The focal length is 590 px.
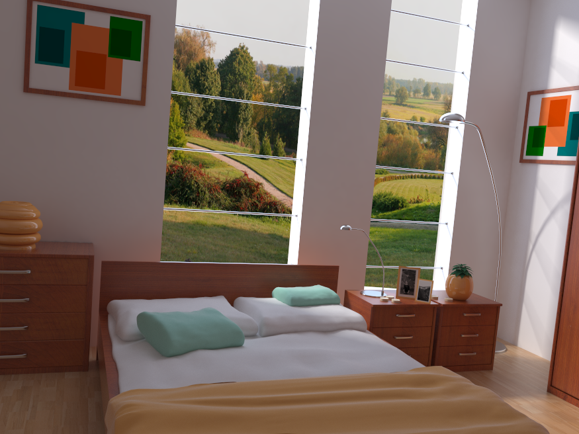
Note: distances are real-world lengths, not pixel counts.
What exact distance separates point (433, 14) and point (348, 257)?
3.20 meters

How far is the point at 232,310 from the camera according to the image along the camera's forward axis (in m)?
3.11

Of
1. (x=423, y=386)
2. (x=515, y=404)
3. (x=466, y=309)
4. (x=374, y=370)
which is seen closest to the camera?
(x=423, y=386)

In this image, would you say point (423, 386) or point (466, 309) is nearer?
point (423, 386)

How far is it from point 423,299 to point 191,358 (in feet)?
5.08

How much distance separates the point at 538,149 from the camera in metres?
4.12

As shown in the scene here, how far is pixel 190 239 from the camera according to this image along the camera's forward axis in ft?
18.9

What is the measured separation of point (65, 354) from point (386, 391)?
1747mm

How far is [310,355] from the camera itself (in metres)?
2.66

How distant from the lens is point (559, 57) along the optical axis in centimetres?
399

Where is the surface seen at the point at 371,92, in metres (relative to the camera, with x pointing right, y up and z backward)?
(0.55, 0.83, -3.93)

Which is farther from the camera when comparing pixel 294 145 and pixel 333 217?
pixel 294 145

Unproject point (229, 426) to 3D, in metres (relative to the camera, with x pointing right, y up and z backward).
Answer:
(-0.19, -0.67, -1.88)

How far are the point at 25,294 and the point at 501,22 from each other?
359 centimetres

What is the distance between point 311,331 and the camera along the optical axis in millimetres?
3051

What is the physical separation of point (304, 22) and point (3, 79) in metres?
3.34

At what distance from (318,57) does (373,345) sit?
1897mm

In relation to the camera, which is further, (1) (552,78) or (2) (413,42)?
(2) (413,42)

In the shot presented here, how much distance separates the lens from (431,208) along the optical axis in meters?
6.11

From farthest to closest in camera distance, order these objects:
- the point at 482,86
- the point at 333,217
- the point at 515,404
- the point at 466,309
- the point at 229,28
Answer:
the point at 229,28, the point at 482,86, the point at 333,217, the point at 466,309, the point at 515,404

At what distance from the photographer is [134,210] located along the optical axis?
350 cm

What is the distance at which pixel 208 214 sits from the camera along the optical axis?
5.78m

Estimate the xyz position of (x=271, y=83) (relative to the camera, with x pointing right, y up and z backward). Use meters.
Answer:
(-0.18, 1.32, -5.81)
